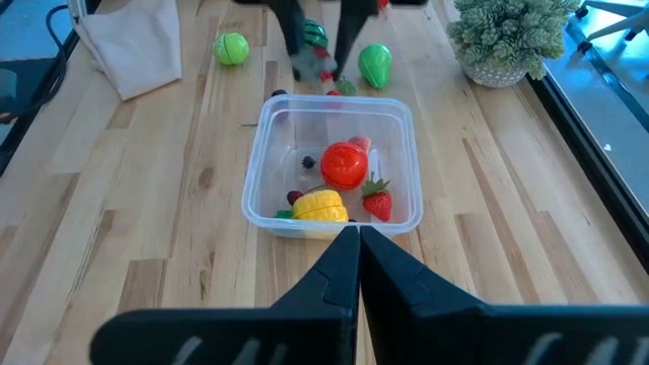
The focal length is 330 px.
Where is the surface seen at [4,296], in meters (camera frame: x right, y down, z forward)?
(-0.317, 0.110, 0.320)

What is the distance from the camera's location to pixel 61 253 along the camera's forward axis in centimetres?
34.4

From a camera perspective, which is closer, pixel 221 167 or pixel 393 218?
pixel 393 218

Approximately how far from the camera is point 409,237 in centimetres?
35.9

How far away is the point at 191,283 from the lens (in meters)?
0.328

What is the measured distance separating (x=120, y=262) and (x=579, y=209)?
51.3cm

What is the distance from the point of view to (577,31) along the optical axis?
2040mm

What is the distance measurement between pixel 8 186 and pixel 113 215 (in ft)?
0.477

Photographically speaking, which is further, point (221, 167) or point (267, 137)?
point (221, 167)

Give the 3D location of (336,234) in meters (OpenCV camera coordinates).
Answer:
(0.008, 0.050, 0.324)

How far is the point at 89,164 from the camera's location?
41.0 cm

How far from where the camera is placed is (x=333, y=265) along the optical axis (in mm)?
76

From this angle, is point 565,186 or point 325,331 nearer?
point 325,331

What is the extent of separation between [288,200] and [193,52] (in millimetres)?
337

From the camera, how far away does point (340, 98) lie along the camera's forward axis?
393 mm

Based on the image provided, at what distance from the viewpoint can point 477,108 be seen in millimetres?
472

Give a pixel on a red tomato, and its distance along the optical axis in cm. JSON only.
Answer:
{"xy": [343, 165], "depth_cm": 36.7}

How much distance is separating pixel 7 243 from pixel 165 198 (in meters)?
0.165
